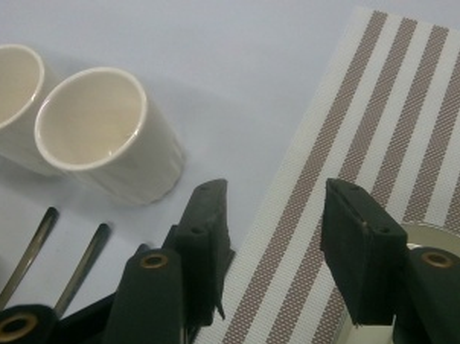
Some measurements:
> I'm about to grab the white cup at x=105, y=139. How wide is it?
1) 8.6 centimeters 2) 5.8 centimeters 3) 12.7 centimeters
2
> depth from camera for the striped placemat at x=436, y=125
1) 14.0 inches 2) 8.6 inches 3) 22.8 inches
2
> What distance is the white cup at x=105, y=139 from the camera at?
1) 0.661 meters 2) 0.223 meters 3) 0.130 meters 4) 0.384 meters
2
